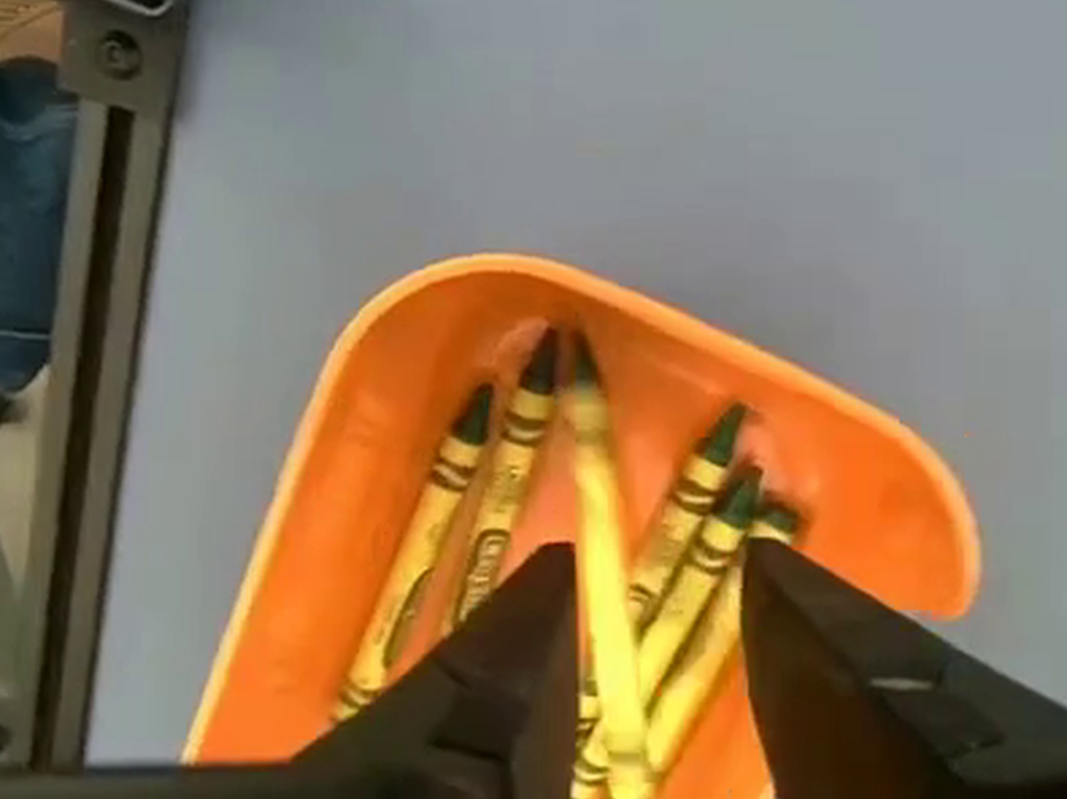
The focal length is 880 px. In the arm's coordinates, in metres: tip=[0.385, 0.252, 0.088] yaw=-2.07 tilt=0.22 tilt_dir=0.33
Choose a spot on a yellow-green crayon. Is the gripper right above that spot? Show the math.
Yellow-green crayon: at (463, 446)
Where the gripper would land: (686, 455)
Offset right in the image ≈ -0.046 m
Offset up in the image ≈ 0.001 m
Image right, in the arm's axes = (cos(yaw), sin(yaw)) = (cos(-2.07), sin(-2.07)) = (-0.479, -0.878)
Image up, in the arm's axes = (-sin(yaw), cos(yaw)) = (0.878, -0.479)
Move = offset right × image right + offset up × image up = -0.046 × (-0.479, -0.878) + 0.001 × (0.878, -0.479) = (0.023, 0.040) m
Goal = tip + move = (0.385, 0.252) + (0.023, 0.040) = (0.408, 0.292) m
Length of the move = √(0.023² + 0.040²) = 0.046 m
Lined up (within 0.02 m)? 0.046 ≥ 0.02, so no
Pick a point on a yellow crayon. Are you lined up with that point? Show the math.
Yellow crayon: at (711, 543)
Where the gripper would land: (686, 455)
Offset right in the image ≈ 0.006 m
Offset up in the image ≈ -0.019 m
Image right, in the arm's axes = (cos(yaw), sin(yaw)) = (cos(-2.07), sin(-2.07)) = (-0.479, -0.878)
Image up, in the arm's axes = (-sin(yaw), cos(yaw)) = (0.878, -0.479)
Move = offset right × image right + offset up × image up = 0.006 × (-0.479, -0.878) + (-0.019) × (0.878, -0.479) = (-0.020, 0.004) m
Goal = tip + move = (0.385, 0.252) + (-0.020, 0.004) = (0.365, 0.256) m
Length of the move = √((-0.020)² + 0.004²) = 0.02040 m
Lined up (within 0.02 m)? 0.02040 ≥ 0.02, so no
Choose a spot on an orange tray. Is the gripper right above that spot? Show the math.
Orange tray: at (895, 511)
Where the gripper would land: (686, 455)
Offset right in the image ≈ 0.037 m
Offset up in the image ≈ -0.004 m
Image right, in the arm's axes = (cos(yaw), sin(yaw)) = (cos(-2.07), sin(-2.07)) = (-0.479, -0.878)
Image up, in the arm's axes = (-sin(yaw), cos(yaw)) = (0.878, -0.479)
Move = offset right × image right + offset up × image up = 0.037 × (-0.479, -0.878) + (-0.004) × (0.878, -0.479) = (-0.021, -0.031) m
Goal = tip + move = (0.385, 0.252) + (-0.021, -0.031) = (0.364, 0.221) m
Length of the move = √((-0.021)² + (-0.031)²) = 0.037 m
Lined up (within 0.02 m)? 0.037 ≥ 0.02, so no
